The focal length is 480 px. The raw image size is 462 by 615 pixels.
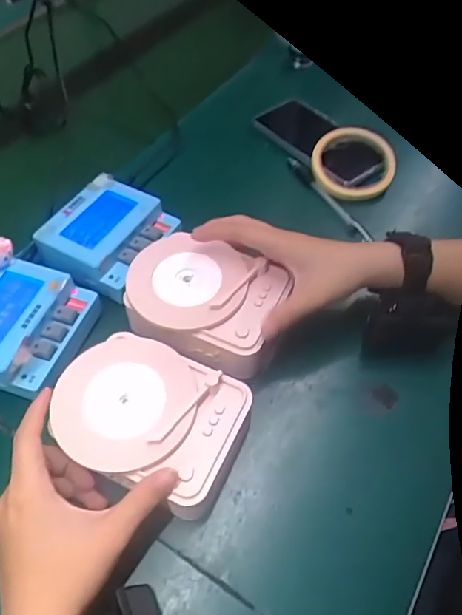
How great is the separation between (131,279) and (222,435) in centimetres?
15.4

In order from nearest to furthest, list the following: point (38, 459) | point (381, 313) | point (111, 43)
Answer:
1. point (38, 459)
2. point (381, 313)
3. point (111, 43)

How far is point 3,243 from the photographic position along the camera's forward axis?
1.306 feet

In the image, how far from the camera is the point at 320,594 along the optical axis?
12.57 inches

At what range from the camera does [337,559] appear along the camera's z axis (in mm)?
331

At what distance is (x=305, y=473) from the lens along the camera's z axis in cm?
36.7

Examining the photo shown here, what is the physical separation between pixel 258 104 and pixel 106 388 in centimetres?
54.9

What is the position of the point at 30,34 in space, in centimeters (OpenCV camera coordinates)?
(-23.8, -32.5, 56.9)

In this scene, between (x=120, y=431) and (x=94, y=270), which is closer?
(x=120, y=431)

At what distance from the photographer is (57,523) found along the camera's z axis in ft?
0.93

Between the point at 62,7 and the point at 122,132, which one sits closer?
the point at 62,7

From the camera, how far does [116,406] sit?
34.2 centimetres

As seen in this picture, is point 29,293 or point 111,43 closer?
point 29,293

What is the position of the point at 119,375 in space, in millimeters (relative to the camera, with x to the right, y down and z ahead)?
(-82, 51, 354)

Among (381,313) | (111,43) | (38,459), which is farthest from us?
(111,43)

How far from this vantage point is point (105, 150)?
2.413 feet

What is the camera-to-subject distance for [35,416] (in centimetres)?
33.1

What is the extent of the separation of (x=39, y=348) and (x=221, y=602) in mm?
228

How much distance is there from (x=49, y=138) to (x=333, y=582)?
653 mm

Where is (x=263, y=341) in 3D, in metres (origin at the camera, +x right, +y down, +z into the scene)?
(0.025, 0.027, 0.371)

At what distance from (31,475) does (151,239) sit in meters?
0.24

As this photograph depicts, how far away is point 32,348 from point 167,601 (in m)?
0.21

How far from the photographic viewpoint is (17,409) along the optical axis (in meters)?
0.39
